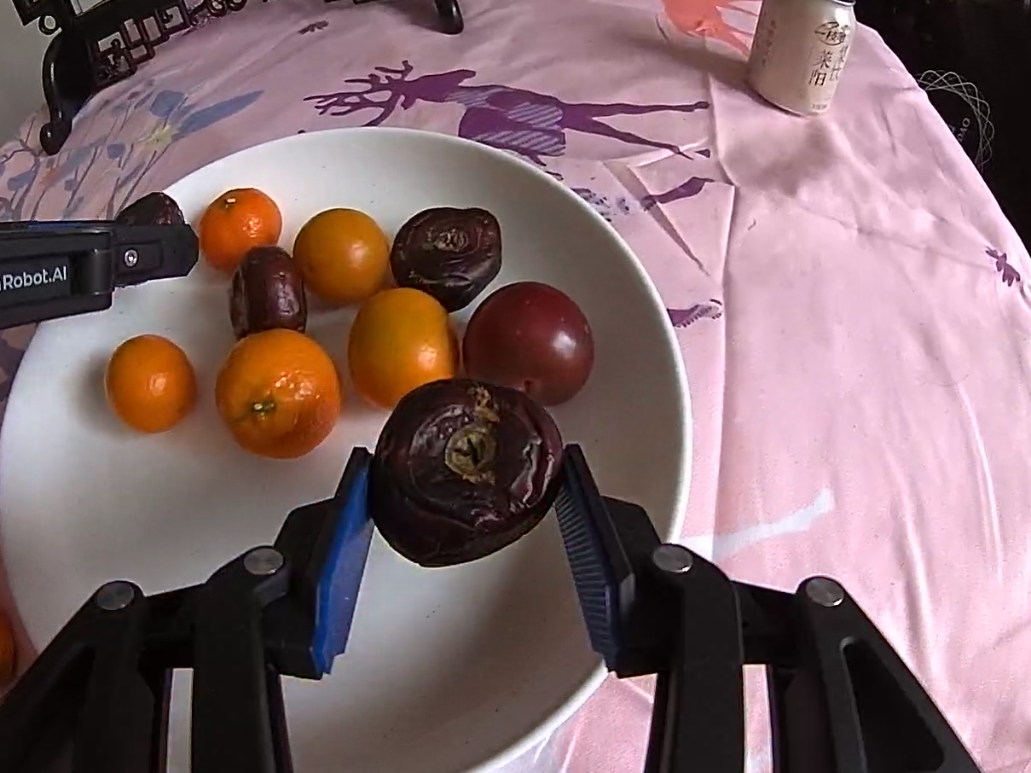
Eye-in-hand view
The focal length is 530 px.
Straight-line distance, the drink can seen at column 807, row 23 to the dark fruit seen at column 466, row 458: 31 cm.
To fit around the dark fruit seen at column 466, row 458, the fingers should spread 4 cm.
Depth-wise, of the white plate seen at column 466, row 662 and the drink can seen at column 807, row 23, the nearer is the white plate.
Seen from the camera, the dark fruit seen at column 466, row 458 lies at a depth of 11 cm.
